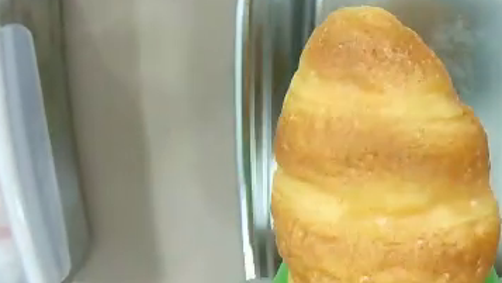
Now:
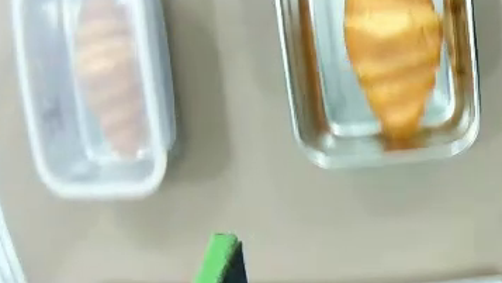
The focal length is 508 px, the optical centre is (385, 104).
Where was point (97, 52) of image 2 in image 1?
out of view
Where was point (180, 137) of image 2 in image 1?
[87, 231]
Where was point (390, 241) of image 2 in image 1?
out of view
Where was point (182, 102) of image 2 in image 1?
[87, 187]
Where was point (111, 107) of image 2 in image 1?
out of view
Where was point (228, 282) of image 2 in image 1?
on the gripper
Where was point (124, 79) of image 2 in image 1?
out of view
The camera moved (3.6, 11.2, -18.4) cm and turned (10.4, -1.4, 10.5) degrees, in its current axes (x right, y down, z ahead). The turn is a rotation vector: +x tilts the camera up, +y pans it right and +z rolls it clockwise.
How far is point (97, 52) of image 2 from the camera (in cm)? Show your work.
In image 1: out of view, so can't triangulate
Depth ≈ 35.1 cm
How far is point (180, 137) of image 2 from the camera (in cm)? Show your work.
In image 1: (87, 231)
Lens distortion: too large to triangulate
Depth ≈ 40.9 cm
